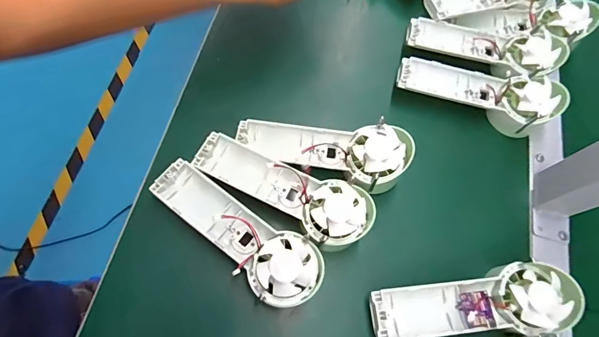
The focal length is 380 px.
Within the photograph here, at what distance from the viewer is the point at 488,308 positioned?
1.097 ft

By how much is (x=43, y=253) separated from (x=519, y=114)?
1143mm

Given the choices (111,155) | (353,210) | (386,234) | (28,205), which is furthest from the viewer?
(111,155)

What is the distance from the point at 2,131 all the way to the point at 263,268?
763 mm

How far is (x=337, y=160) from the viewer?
38.5 cm

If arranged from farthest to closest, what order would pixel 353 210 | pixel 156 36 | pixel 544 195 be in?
1. pixel 156 36
2. pixel 544 195
3. pixel 353 210

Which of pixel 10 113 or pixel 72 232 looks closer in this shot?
pixel 10 113

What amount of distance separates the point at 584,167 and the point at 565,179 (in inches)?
1.00

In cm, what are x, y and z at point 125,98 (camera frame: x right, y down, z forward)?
(-55.0, -22.3, 119.2)

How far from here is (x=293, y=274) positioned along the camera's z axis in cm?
31.3

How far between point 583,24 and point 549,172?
197 mm

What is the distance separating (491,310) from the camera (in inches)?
13.20

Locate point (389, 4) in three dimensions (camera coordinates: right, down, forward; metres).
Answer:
(0.124, -0.226, 0.518)

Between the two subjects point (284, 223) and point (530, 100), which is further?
point (530, 100)

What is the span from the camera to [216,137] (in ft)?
1.23

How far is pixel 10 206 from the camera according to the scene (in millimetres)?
914

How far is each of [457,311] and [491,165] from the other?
8.15 inches

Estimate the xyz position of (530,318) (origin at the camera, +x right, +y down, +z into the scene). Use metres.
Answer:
(0.197, 0.128, 0.321)

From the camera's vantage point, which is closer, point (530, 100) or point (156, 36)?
point (530, 100)

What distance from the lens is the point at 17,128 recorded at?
79.8 centimetres

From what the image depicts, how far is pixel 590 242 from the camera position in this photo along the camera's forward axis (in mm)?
420

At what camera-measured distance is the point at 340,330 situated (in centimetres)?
38.4

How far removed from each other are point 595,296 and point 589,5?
1.094 feet
